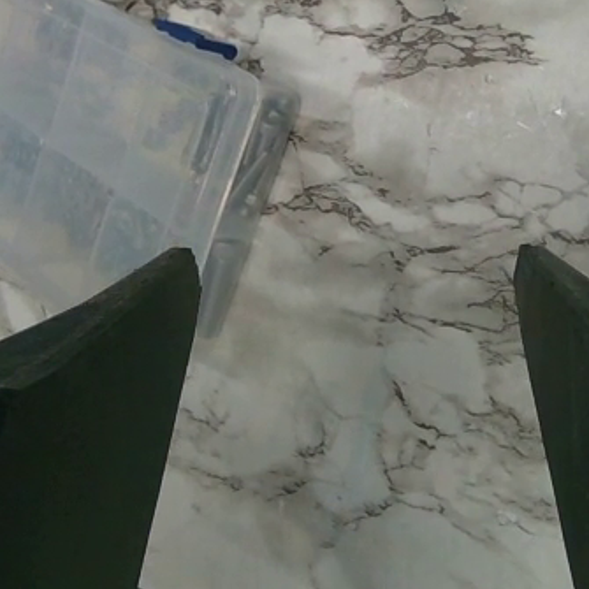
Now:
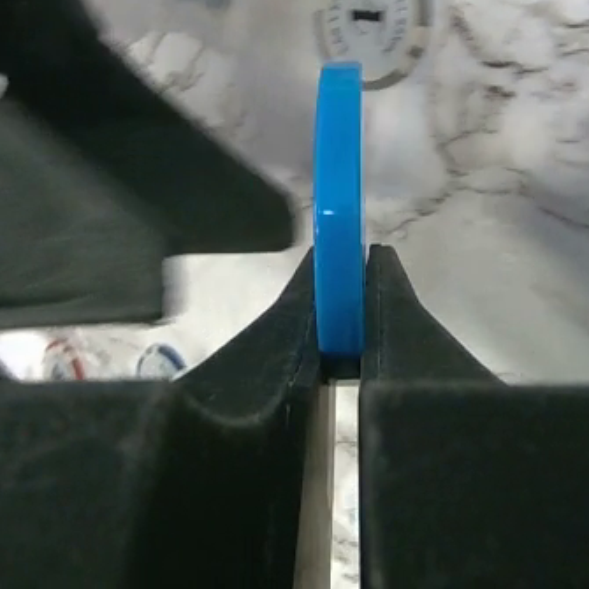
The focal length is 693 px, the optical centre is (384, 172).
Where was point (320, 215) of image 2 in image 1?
moved
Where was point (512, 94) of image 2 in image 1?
[434, 447]
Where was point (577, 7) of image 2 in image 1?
[475, 403]
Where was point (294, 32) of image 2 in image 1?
[273, 367]
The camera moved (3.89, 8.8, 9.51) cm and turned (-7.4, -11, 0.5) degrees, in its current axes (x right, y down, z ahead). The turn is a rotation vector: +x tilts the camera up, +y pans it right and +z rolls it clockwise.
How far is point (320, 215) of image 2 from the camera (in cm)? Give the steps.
In image 1: it moved, so can't triangulate
Estimated depth ≈ 8.8 cm
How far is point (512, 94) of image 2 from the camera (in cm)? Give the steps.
In image 1: (434, 447)
Lens distortion: small
Corrected for the turn = (434, 447) rotated by (7.4, 11, -0.5) degrees = (568, 354)
Shift in y = 354 - 94 = 260 px
Pixels from centre = 354 - 172 = 182 px
Depth = (focal length · move down - pixels from centre · move ahead) / shift = (693 · 8.8 - 182 · 9.51) / 260 = (6098.4 - 1730.82) / 260 = 4367.58 / 260 = 16.8 cm
